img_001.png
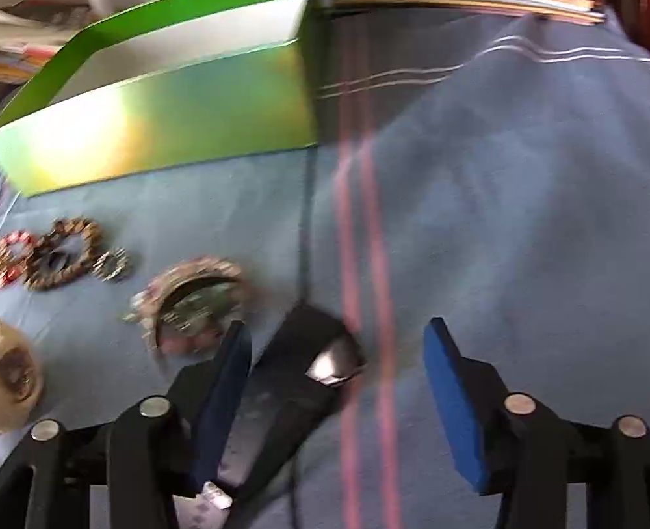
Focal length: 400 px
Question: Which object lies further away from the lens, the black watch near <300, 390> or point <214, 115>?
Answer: Point <214, 115>

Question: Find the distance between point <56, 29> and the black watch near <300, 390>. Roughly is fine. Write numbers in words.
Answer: Sixty-three centimetres

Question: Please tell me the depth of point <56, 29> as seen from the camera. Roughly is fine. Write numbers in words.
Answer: Forty-three centimetres

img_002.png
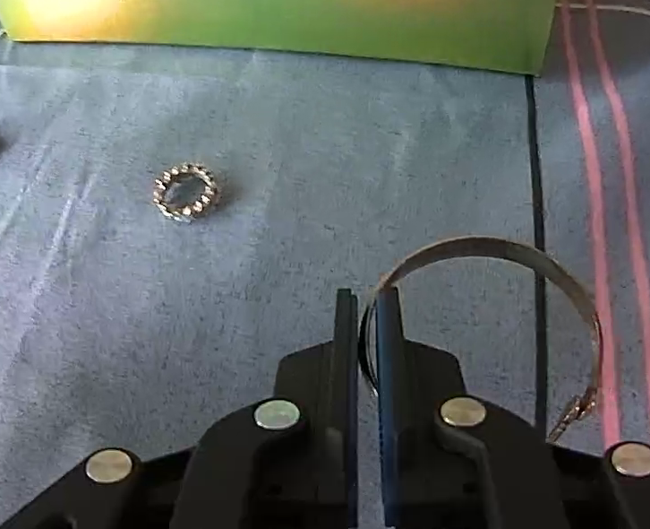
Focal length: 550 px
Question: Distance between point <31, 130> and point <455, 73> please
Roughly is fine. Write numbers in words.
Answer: Nineteen centimetres

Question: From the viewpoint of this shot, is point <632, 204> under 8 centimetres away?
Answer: No

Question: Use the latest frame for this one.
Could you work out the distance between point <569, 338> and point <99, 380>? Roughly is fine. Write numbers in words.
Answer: Fourteen centimetres

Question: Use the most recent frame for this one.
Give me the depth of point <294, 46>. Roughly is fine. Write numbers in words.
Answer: Twenty-two centimetres

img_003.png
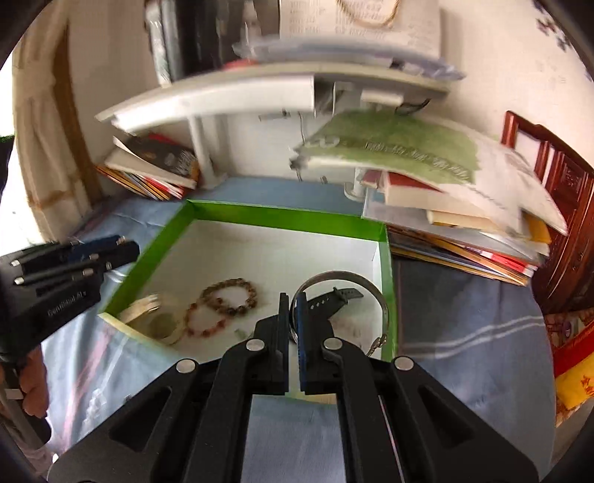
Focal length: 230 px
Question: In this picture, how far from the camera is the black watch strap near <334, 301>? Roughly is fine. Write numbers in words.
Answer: Twenty-three centimetres

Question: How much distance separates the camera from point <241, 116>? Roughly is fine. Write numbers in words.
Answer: Forty-five centimetres

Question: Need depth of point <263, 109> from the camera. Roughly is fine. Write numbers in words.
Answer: Seventeen centimetres

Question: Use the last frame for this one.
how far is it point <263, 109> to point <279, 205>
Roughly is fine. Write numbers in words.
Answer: Twenty-seven centimetres

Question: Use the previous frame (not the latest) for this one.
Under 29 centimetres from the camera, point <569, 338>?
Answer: Yes

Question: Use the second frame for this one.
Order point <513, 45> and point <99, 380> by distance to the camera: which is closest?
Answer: Point <99, 380>

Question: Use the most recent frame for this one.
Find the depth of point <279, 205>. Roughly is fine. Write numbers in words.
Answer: Forty-four centimetres

